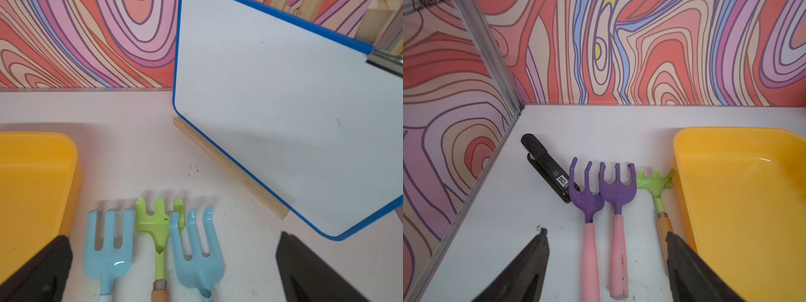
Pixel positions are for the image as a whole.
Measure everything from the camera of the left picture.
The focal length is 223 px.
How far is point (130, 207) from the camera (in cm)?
34.9
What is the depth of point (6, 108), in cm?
47.7
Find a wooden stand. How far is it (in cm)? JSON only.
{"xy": [231, 170], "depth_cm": 33.9}
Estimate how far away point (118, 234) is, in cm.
32.4
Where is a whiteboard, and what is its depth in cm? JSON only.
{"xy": [317, 111], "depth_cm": 21.9}
